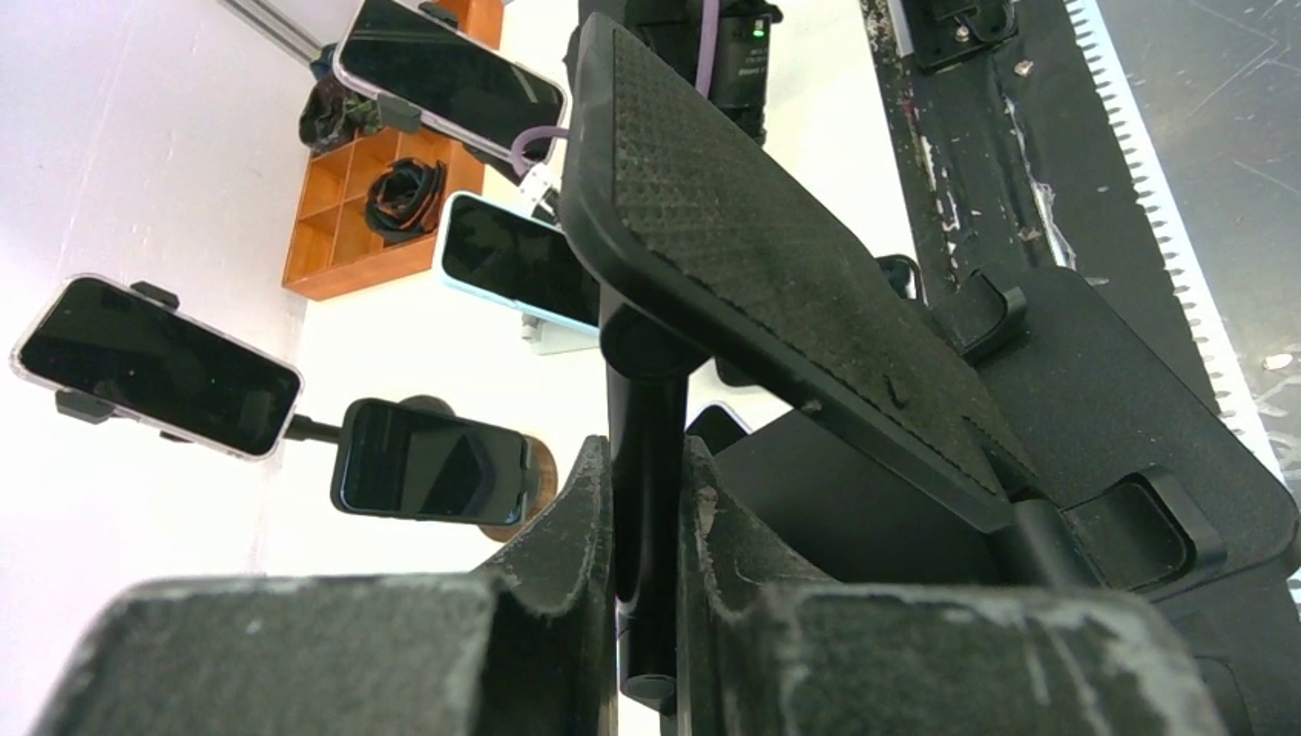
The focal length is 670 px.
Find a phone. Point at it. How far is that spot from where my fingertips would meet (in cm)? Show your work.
Where the fingertips would meet: at (652, 453), depth ≈ 14.9 cm
Phone: at (111, 345), depth ≈ 40.8 cm
Ahead = object depth − fingertip depth = 40.8 − 14.9 = 25.9 cm
Right of the fingertips ≈ -34.0 cm
Down from the fingertips ≈ -3.4 cm
Total distance = √(ahead² + right² + down²) = √(25.9² + (-34.0)² + (-3.4)²) = 42.9 cm
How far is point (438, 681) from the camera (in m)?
0.031
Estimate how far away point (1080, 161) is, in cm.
42.7
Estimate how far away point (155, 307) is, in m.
0.429
